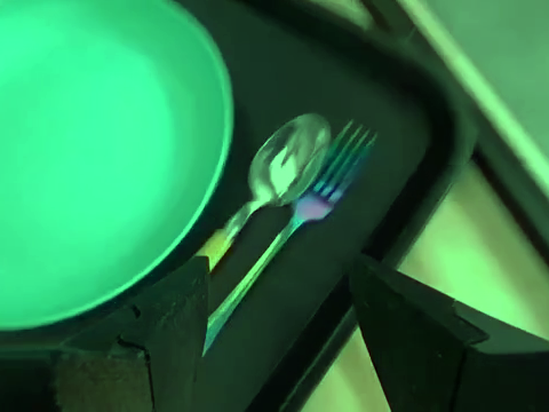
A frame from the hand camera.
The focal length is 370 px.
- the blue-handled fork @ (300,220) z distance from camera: 24.6 cm
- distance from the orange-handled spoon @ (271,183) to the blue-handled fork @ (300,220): 3.1 cm
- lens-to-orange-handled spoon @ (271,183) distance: 24.9 cm
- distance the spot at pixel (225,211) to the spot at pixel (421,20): 21.2 cm
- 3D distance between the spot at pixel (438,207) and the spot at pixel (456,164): 3.1 cm
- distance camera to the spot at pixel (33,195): 25.1 cm
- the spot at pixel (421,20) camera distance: 29.5 cm
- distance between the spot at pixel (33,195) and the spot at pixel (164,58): 13.9 cm
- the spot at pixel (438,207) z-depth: 23.2 cm
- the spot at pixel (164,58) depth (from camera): 28.0 cm
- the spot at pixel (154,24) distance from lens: 27.5 cm
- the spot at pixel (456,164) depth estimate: 23.8 cm
